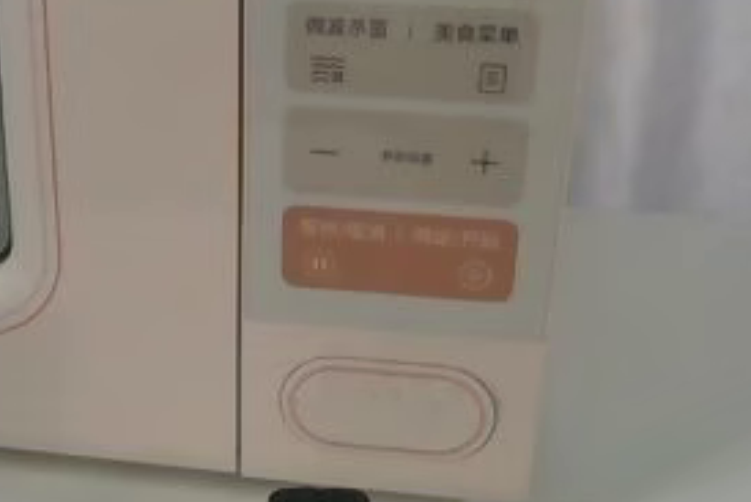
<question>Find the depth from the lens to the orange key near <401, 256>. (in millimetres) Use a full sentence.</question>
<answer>In camera coordinates, the orange key near <401, 256> has a depth of 274 mm.</answer>
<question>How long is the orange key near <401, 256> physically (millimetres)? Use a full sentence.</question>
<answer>The longest visible dimension of the orange key near <401, 256> is 58 mm.</answer>
